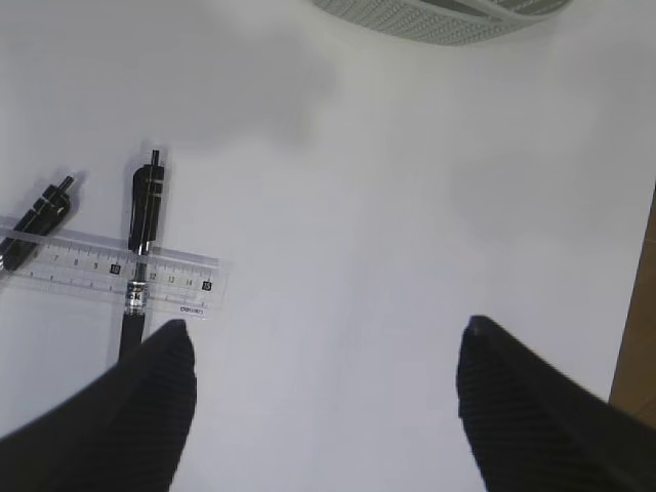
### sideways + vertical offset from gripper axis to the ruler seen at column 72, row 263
The gripper should go 13.6 cm to the left and 6.0 cm down.

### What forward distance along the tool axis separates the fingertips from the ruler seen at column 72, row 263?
14.8 cm ahead.

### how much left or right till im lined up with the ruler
13.6 cm to the left, more or less.

